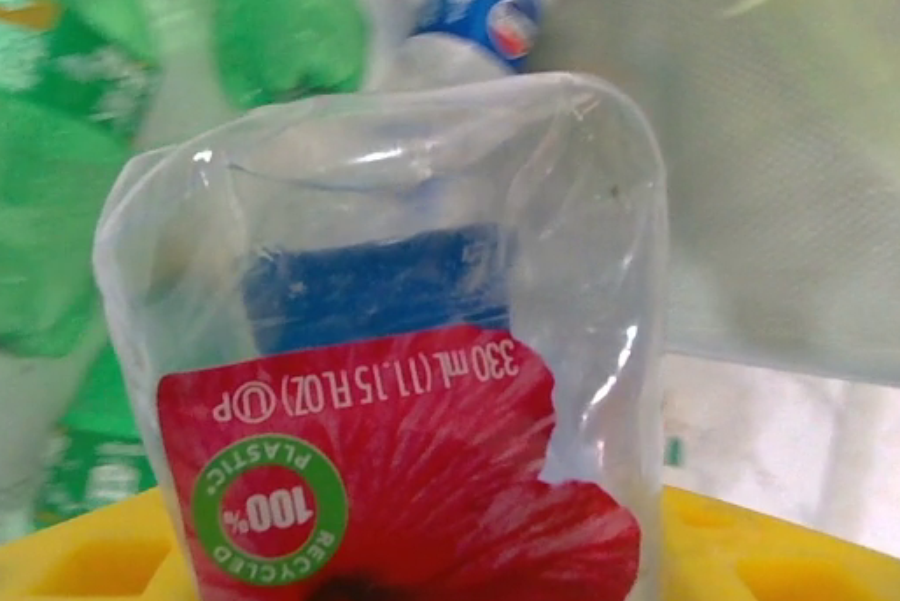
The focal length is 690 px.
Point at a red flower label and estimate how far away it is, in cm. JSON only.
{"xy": [391, 561], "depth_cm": 6.3}
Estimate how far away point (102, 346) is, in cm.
25.3
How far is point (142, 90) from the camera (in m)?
0.222
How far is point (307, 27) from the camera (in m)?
0.250
